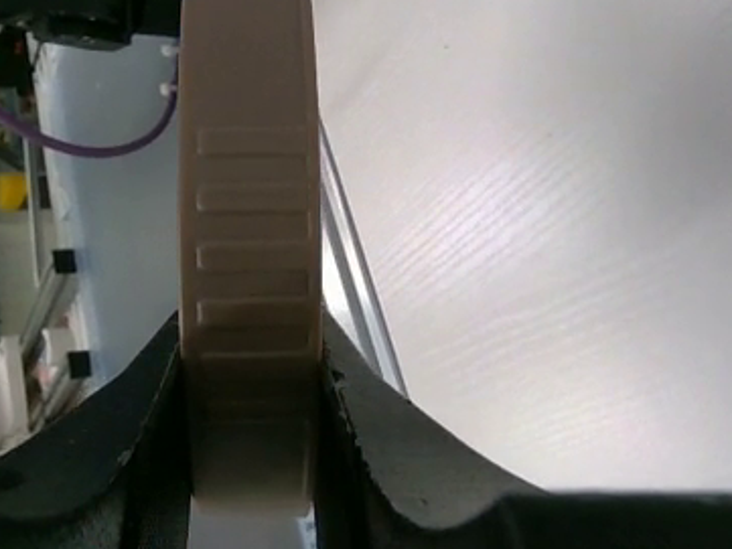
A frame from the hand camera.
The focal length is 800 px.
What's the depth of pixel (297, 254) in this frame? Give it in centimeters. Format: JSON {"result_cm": 11.0}
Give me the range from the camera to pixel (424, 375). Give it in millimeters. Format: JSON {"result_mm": 361}
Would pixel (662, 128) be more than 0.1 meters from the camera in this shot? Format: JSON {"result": true}
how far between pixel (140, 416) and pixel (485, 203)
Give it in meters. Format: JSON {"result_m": 0.243}
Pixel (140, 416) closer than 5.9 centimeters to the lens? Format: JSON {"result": false}
